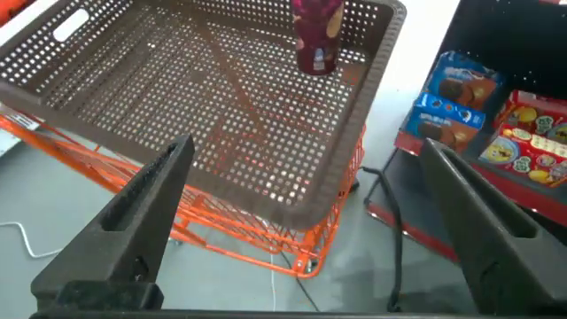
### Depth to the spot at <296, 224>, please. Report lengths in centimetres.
The depth is 26.8 cm.

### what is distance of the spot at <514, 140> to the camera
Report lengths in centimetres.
58.2 cm.

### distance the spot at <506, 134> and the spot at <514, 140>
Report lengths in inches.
They're about 0.7 in apart.

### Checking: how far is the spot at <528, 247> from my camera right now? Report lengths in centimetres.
7.5 cm.

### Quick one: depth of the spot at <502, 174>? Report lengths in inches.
25.2 in or so.

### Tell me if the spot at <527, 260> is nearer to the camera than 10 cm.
yes

